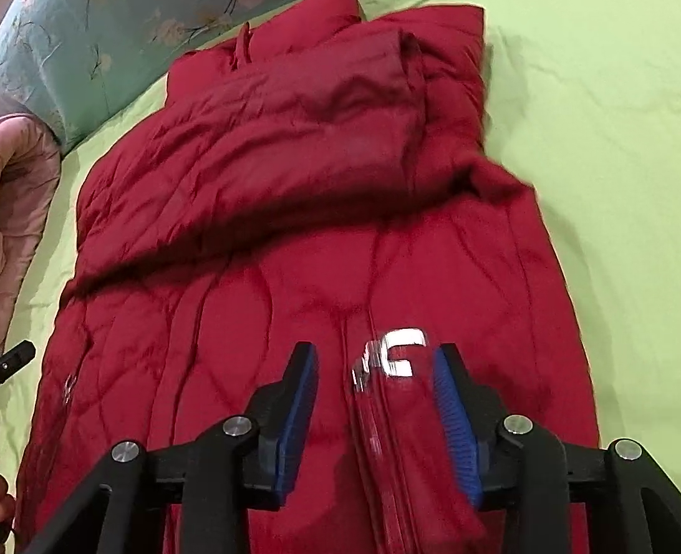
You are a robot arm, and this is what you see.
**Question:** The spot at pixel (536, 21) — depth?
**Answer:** Around 23.5 centimeters.

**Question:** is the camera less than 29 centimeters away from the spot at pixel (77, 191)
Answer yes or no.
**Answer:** No.

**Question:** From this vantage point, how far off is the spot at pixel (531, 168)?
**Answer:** About 18.9 centimeters from the camera.

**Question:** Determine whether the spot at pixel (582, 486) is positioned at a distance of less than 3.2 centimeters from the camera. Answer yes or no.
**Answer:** No.

